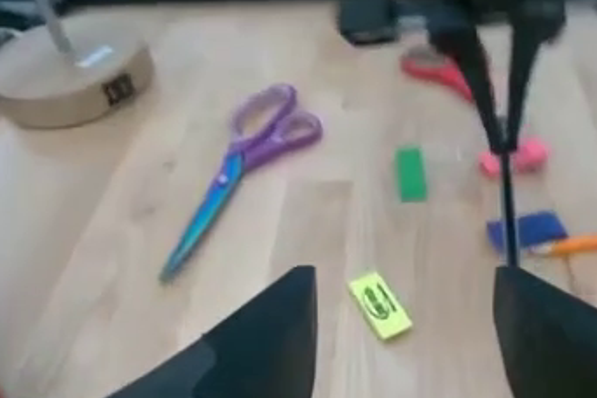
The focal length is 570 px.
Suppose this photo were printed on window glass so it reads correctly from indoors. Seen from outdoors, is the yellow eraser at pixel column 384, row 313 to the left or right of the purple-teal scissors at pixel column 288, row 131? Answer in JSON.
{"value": "left"}

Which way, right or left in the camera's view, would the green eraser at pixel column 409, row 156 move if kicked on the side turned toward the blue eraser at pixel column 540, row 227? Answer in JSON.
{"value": "left"}

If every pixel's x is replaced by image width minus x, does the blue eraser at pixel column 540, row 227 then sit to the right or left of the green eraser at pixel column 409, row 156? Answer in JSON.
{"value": "left"}

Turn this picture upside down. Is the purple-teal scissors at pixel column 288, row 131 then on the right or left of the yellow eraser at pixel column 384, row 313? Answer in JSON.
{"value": "right"}

